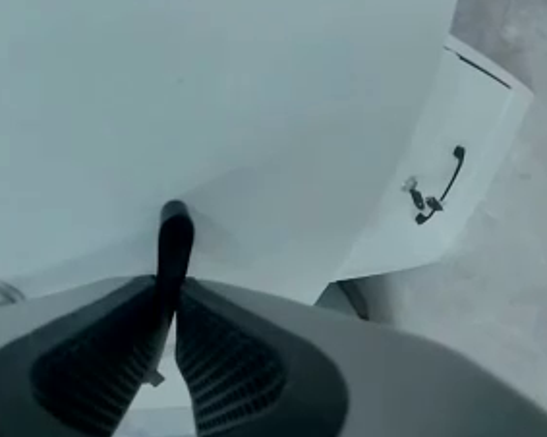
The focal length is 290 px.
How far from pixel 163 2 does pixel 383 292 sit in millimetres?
763

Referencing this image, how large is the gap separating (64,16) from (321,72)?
0.298 feet

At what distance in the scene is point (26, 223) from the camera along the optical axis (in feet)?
0.286

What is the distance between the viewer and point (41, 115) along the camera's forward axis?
0.070m

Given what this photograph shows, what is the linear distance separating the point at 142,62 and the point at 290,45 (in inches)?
2.04

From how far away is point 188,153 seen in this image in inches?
3.90

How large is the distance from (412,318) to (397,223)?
13.48 inches

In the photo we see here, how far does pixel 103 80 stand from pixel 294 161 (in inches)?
3.08

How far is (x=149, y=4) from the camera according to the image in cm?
6.5

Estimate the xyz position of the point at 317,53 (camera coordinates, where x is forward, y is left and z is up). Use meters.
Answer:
(0.099, -0.019, 0.057)

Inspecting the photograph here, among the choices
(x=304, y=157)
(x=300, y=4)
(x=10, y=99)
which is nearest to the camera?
(x=10, y=99)

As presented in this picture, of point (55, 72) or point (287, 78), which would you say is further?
point (287, 78)

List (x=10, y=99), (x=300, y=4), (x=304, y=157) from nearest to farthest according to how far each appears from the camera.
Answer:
(x=10, y=99) < (x=300, y=4) < (x=304, y=157)

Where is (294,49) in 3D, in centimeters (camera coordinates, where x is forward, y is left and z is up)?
(9.4, -1.1, 5.7)

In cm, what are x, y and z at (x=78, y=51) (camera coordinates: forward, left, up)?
(6.4, 5.6, 4.9)

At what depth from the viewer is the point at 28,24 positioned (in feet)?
0.169

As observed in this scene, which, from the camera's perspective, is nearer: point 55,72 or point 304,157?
point 55,72

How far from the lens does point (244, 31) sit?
83mm

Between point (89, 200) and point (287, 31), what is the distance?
0.305 ft

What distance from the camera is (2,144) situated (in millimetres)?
69

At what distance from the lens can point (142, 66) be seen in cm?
7.6

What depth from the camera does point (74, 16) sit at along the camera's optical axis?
0.057 m

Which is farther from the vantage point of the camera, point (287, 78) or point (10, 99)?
point (287, 78)
